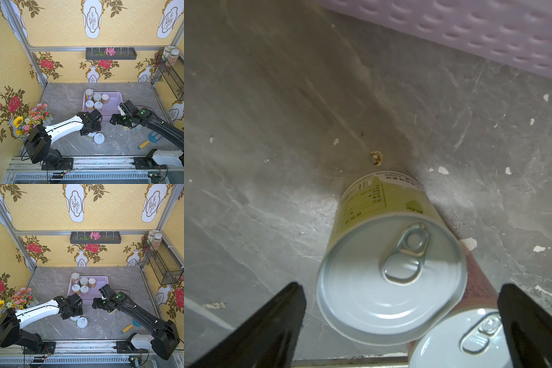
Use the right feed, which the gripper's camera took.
What is the current distance between the fingertips and the green can at pixel <388, 251> (m)? Leave out the unit.

0.019

